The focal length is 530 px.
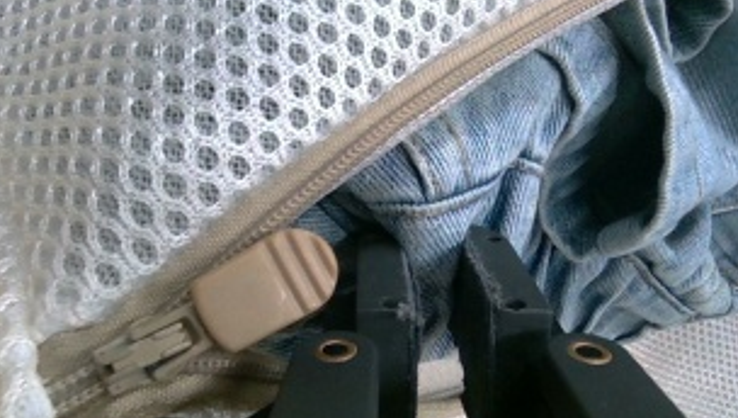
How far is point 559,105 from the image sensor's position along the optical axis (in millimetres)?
113

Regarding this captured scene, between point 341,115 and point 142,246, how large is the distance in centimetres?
3.5

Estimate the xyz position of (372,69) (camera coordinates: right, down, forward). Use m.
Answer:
(0.001, -0.021, 0.081)

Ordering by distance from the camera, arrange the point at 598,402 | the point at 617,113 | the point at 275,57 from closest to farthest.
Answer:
the point at 598,402 → the point at 275,57 → the point at 617,113

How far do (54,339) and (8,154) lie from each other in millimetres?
30

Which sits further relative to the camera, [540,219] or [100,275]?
[540,219]

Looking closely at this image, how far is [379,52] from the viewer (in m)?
0.08

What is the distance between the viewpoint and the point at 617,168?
129mm

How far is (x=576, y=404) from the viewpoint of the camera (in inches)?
2.34

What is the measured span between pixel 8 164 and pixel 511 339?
0.08 meters

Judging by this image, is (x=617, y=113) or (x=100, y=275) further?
(x=617, y=113)

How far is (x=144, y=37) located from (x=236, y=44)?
0.69 inches

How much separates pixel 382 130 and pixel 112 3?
6.0 centimetres

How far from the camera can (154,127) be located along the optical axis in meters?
0.09

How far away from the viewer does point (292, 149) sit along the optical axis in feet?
0.26

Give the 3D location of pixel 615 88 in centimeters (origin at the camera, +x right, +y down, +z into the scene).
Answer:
(5.6, -2.7, 11.9)

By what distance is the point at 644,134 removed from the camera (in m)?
0.13

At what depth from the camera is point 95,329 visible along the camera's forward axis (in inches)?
3.04

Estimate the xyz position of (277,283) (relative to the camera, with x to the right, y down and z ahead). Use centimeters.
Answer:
(-1.3, 1.1, 7.6)

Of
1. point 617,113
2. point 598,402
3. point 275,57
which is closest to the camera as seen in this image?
point 598,402

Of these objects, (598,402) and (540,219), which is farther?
(540,219)

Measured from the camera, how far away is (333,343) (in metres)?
0.07

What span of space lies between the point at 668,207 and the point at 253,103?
9.4 centimetres
